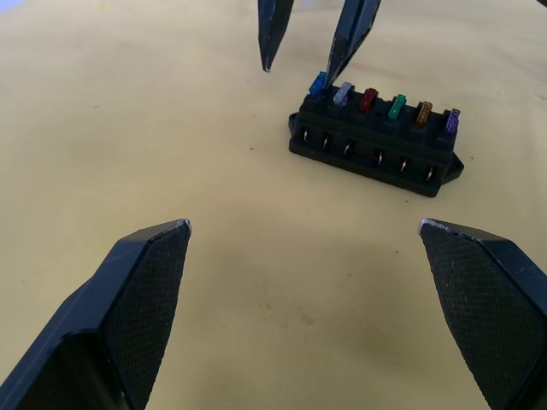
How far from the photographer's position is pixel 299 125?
20.9 cm

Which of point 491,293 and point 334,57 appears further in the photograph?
point 334,57

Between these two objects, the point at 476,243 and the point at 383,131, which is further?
the point at 383,131

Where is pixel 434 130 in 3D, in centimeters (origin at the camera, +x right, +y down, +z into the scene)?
(9.2, -4.3, 19.4)

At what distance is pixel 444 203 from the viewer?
0.655ft

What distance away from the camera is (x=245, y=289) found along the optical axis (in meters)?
0.147

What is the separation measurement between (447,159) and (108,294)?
0.182 metres

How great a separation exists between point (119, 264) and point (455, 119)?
0.625ft

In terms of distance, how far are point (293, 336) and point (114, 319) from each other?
92mm

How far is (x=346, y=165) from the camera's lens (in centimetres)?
21.0

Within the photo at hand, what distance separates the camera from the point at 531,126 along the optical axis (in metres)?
0.244

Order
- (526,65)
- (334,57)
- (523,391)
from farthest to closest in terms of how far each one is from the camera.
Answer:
(526,65)
(334,57)
(523,391)

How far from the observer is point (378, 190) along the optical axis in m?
0.205

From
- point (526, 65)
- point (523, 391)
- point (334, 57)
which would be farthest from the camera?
point (526, 65)

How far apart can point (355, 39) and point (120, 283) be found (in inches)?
6.92

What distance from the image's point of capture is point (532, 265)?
0.224 feet

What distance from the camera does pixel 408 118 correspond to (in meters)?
0.199

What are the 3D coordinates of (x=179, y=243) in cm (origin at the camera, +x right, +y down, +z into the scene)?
(-2.7, 1.1, 9.4)

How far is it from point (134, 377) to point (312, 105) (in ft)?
0.570

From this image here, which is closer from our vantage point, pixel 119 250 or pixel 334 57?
pixel 119 250

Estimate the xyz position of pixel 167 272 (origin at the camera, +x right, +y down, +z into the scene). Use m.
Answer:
(-0.027, 0.017, 0.084)

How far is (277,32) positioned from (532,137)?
191 millimetres

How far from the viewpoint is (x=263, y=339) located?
13.4 centimetres
